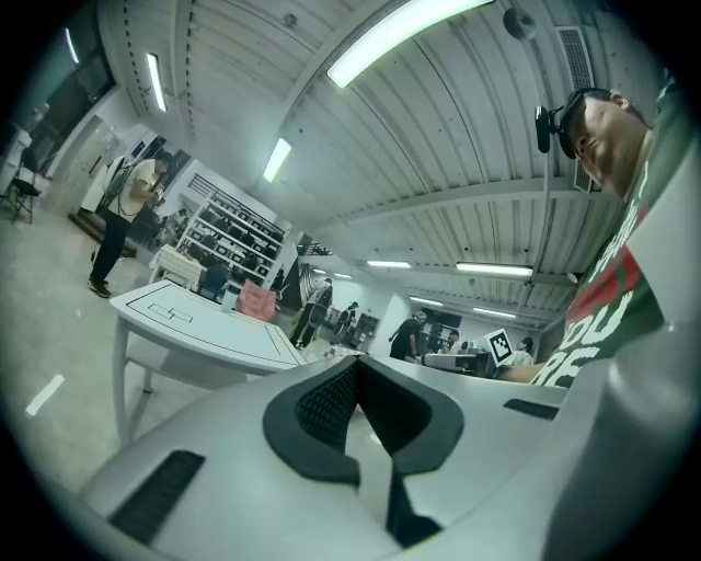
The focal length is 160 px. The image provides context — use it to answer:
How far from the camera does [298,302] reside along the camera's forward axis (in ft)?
21.456

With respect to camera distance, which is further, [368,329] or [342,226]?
[368,329]

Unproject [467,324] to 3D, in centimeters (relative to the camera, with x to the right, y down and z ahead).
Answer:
(363.9, 150.2, 458.7)

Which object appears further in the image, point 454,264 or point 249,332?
point 454,264

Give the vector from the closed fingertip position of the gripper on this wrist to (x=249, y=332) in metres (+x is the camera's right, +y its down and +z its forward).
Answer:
(-0.551, 0.232, 0.651)

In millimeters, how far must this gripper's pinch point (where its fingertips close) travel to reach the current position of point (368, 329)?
5187

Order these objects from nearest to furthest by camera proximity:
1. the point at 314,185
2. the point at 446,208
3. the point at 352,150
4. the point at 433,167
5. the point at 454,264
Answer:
the point at 433,167, the point at 352,150, the point at 446,208, the point at 314,185, the point at 454,264

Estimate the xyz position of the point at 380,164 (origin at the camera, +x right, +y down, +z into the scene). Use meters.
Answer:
(0.354, -1.467, 1.888)

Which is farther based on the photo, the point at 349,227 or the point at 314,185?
the point at 349,227

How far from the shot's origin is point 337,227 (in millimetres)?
3685

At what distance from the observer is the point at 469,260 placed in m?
2.899

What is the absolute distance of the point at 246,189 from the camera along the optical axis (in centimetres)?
370.4

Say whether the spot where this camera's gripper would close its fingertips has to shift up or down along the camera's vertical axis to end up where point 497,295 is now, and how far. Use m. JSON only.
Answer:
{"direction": "down", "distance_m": 0.404}

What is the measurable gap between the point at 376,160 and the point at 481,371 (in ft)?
7.623

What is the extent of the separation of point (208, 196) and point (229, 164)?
3.421 feet

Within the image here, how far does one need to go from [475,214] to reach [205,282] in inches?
180.94

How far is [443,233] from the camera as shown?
8.568 feet

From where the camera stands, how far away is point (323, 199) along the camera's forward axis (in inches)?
124.22

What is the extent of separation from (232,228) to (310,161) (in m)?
2.203

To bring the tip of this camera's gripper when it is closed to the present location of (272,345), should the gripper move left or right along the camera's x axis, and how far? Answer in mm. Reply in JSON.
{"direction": "left", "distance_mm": 418}

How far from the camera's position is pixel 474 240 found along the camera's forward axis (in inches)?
92.34

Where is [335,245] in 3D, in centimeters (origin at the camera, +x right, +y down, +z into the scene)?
(-53.4, -98.2, 498.8)

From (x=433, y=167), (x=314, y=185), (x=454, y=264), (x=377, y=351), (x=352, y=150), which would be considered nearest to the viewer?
(x=433, y=167)

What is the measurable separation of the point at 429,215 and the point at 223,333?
9.106ft

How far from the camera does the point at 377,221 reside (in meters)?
3.147

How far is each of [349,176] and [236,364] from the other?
8.651 ft

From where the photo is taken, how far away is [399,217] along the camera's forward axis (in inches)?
108.23
